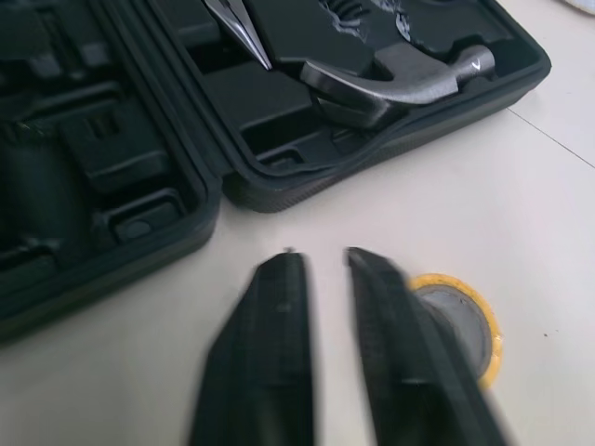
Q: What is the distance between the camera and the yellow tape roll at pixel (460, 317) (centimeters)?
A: 14.2 cm
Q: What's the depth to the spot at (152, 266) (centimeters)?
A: 12.7 cm
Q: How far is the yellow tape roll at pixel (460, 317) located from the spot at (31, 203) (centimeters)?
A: 16.3 cm
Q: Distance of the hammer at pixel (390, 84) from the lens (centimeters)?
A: 16.4 cm
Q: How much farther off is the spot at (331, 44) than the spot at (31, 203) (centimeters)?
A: 4.7 cm
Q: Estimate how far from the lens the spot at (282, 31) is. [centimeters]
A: 17.0 cm
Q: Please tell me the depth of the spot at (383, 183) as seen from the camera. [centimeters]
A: 17.0 cm
